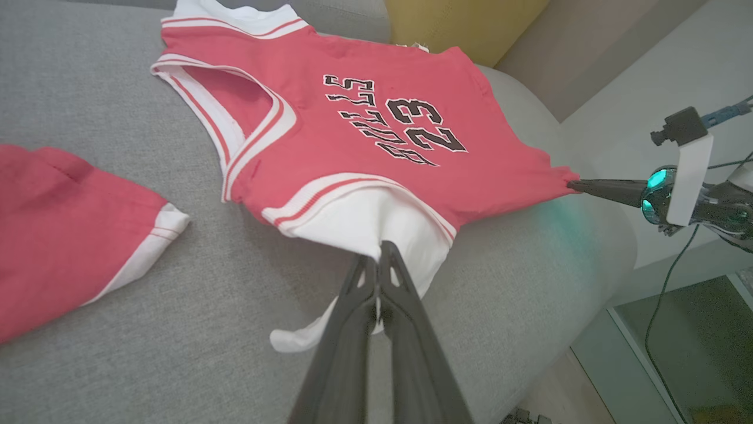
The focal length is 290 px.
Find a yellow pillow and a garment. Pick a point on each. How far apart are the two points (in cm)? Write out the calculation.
Yellow pillow: at (479, 25), depth ≈ 61.6 cm
Garment: at (372, 152), depth ≈ 26.2 cm
Gap in the image plane ≈ 43.4 cm
Depth gap = 61.6 - 26.2 = 35.4 cm
Total distance = √(gap in the image plane² + depth gap²) = √(43.4² + 35.4²) = 56.0 cm
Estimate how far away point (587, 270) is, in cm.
40.2
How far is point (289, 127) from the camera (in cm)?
20.9
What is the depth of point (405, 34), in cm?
64.5
